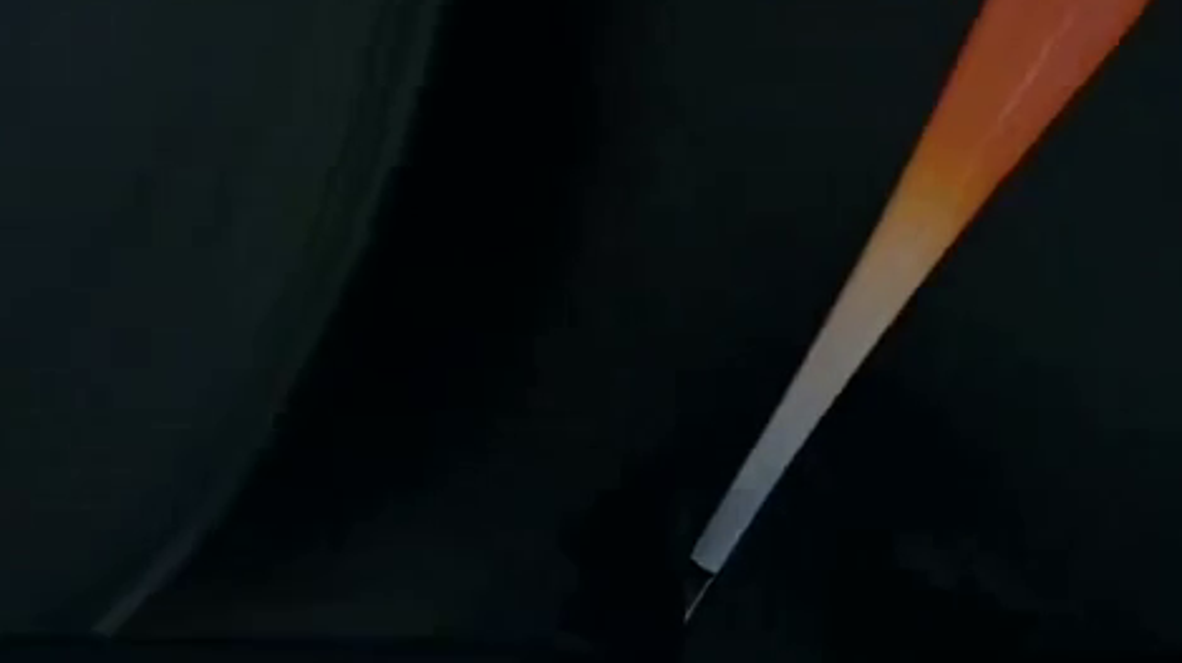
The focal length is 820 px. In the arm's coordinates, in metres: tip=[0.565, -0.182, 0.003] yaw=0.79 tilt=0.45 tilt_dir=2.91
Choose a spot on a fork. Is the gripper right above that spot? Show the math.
Fork: pixel (928, 213)
Going straight down, the gripper lands at: (757, 488)
Gap right in the picture ≈ 0.022 m
Gap up in the picture ≈ 0.035 m
Picture right, in the arm's axes = (cos(yaw), sin(yaw)) = (cos(0.79), sin(0.79)) = (0.704, 0.710)
Picture up, in the arm's axes = (-sin(yaw), cos(yaw)) = (-0.710, 0.704)
Move = gap right × picture right + gap up × picture up = 0.022 × (0.704, 0.710) + 0.035 × (-0.710, 0.704) = (-0.009, 0.040) m
Goal = tip + move = (0.565, -0.182) + (-0.009, 0.040) = (0.556, -0.142) m
Length of the move = √((-0.009)² + 0.040²) = 0.041 m
Lined up (within 0.02 m)? 0.041 ≥ 0.02, so no
